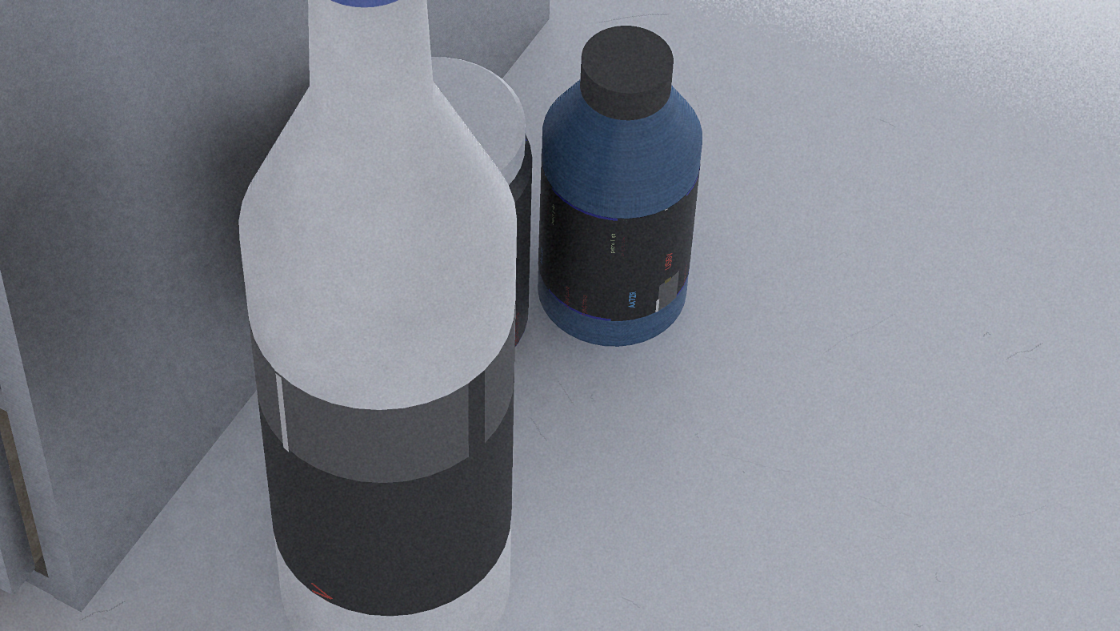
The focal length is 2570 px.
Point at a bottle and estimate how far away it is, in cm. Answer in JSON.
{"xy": [618, 193], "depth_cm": 84.5}
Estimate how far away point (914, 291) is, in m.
0.930
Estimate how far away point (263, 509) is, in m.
0.865
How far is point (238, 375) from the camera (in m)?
0.876
